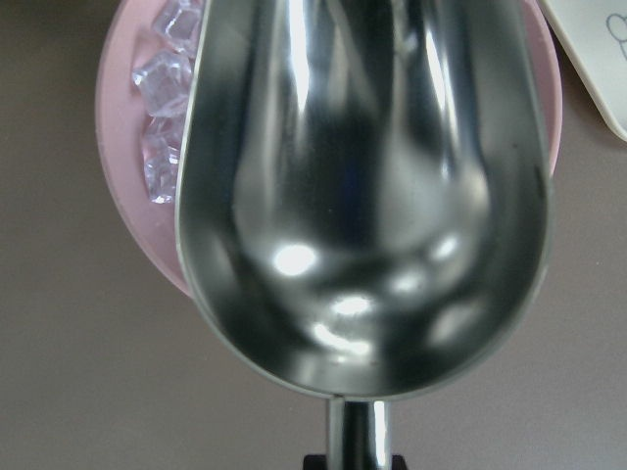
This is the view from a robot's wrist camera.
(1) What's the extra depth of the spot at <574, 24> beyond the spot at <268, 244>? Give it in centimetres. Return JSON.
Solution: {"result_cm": 14.4}
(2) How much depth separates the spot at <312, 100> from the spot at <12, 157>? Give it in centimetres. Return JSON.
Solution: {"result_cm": 14.9}
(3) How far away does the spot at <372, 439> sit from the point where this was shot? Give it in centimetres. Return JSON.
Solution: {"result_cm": 11.1}
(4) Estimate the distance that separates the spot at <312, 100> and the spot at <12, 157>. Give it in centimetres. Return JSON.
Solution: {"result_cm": 24.2}
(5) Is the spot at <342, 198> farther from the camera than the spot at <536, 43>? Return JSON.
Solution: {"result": false}
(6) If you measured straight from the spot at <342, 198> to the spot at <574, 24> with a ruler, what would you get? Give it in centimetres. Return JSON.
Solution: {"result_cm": 24.0}
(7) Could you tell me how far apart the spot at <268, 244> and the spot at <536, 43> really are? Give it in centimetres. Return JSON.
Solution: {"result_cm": 15.7}
